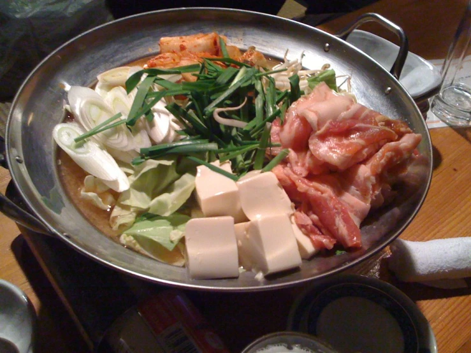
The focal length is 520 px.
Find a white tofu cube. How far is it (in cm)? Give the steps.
Position in the image: (211, 248)
Edges: (207, 218), (216, 278)
Apparent size = sqrt((216 - 207)^2 + (278 - 218)^2) = 61 px
Real size: about 4.0 cm
Depth = focal length * real size / apparent size = 520 * 4.0 / 61 = 34.1 cm
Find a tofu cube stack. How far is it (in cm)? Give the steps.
Position in the image: (242, 226)
Edges: (190, 220), (316, 249)
Apparent size = sqrt((316 - 190)^2 + (249 - 220)^2) = 129 px
Real size: about 8.7 cm
Depth = focal length * real size / apparent size = 520 * 8.7 / 129 = 35.1 cm
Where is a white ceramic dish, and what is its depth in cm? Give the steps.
Position in the image: (412, 67)
Edges: (352, 32), (438, 89)
Apparent size = sqrt((438 - 352)^2 + (89 - 32)^2) = 103 px
Real size: about 10.7 cm
Depth = focal length * real size / apparent size = 520 * 10.7 / 103 = 54.0 cm
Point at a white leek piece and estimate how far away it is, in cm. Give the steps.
Position in the image: (90, 157)
Edges: (55, 126), (127, 188)
Apparent size = sqrt((127 - 55)^2 + (188 - 126)^2) = 95 px
Real size: about 7.2 cm
Depth = focal length * real size / apparent size = 520 * 7.2 / 95 = 39.4 cm
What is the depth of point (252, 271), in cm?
35.4
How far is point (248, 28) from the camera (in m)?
0.53
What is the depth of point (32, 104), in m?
0.42
